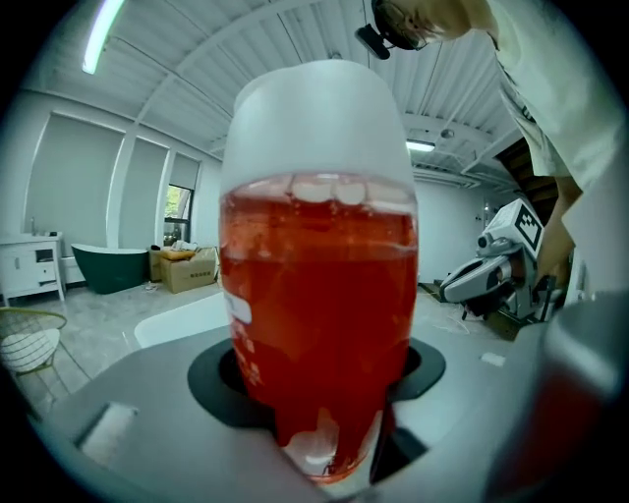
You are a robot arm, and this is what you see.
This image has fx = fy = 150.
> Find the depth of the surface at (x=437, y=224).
116.8 in.
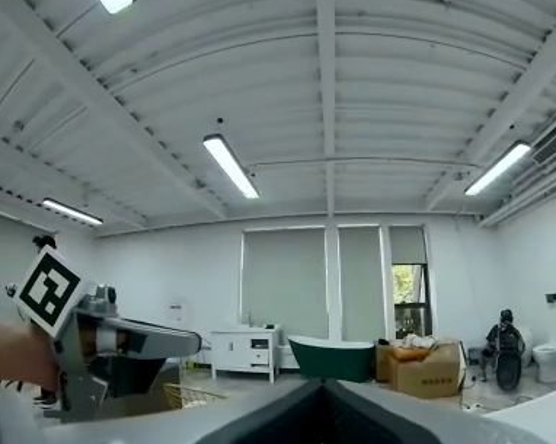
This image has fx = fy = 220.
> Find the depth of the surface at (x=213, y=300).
140.7 in.
